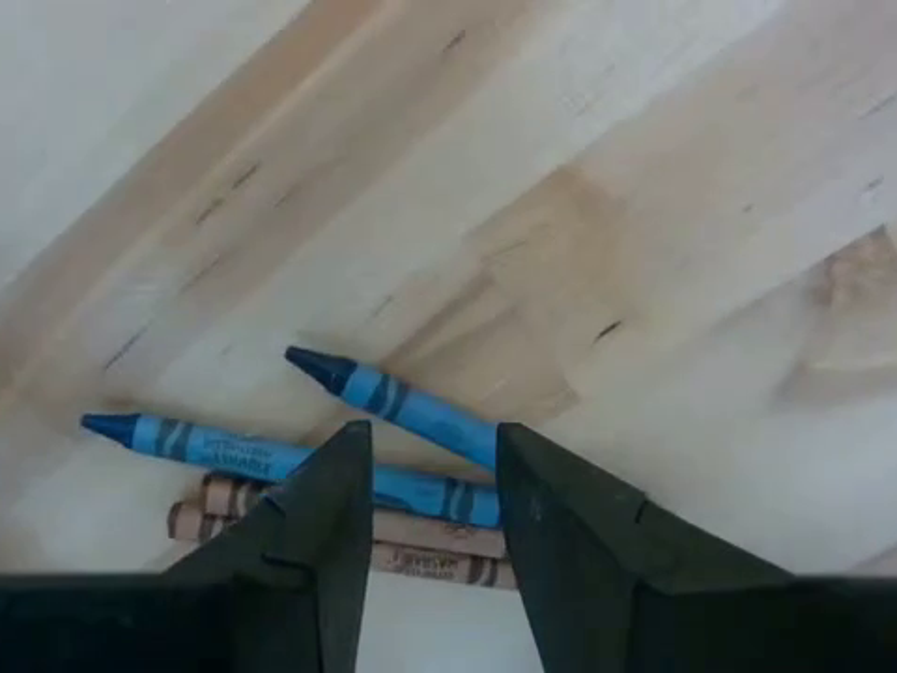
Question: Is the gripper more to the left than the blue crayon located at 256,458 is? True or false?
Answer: False

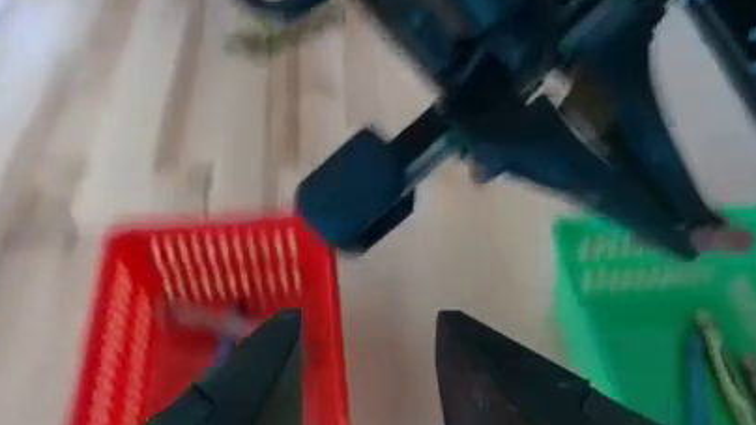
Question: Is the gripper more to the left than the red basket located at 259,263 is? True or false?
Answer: False

